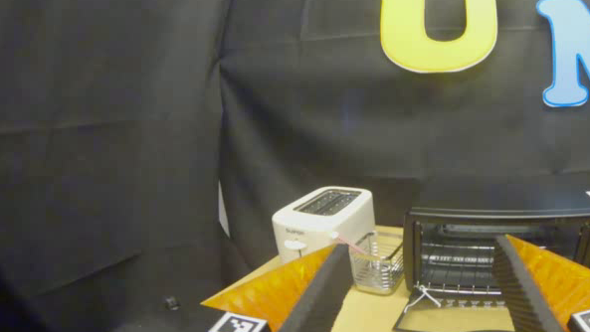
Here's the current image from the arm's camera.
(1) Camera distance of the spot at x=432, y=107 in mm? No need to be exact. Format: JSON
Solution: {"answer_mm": 713}
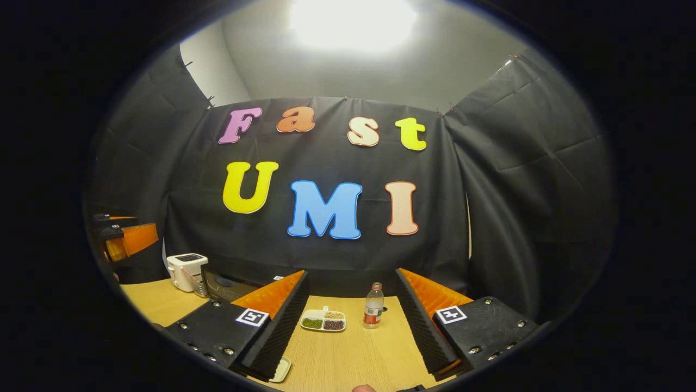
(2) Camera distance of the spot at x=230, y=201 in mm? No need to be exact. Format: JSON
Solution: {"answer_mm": 756}
